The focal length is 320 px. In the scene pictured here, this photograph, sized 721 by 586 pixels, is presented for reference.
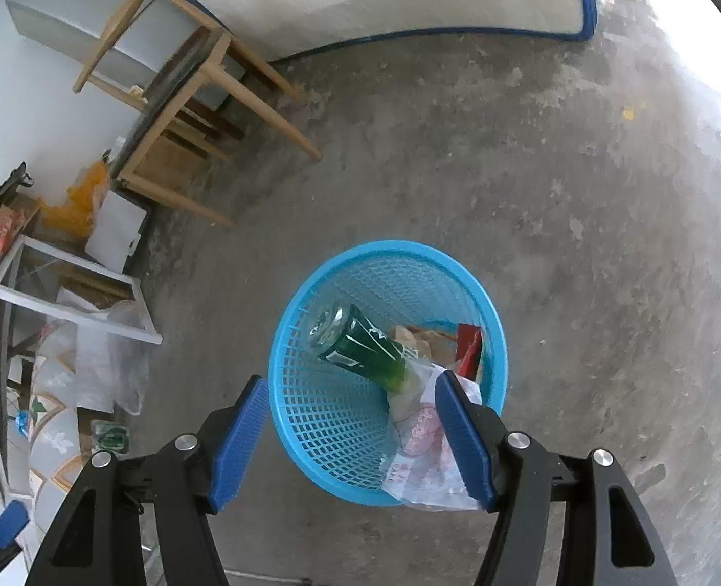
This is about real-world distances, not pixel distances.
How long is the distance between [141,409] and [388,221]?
1123 mm

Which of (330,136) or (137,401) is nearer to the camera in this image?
(330,136)

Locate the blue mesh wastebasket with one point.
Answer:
(333, 425)

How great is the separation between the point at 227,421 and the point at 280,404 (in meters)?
0.247

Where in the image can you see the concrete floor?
(583, 220)

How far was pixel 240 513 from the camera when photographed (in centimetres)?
55.3

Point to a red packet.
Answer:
[471, 348]

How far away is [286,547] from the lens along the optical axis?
1.523ft

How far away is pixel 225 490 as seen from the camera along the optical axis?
0.063 meters

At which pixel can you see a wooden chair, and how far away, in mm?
(189, 92), 487 mm

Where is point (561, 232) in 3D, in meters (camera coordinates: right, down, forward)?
(0.293, -0.089, 0.386)

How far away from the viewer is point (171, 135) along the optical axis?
107.9 centimetres

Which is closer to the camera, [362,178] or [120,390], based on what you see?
[362,178]

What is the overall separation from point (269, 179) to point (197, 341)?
50.8 centimetres

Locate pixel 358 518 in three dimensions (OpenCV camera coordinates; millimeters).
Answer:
(0, 367, 420)

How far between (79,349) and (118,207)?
2.443 feet

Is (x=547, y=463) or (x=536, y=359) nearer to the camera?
(x=547, y=463)

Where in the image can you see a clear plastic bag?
(422,455)

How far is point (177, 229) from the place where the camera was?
3.788 feet

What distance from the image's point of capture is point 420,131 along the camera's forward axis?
58.6 cm

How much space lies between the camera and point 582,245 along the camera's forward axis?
0.364 meters

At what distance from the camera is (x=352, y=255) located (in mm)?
302

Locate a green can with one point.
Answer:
(358, 345)
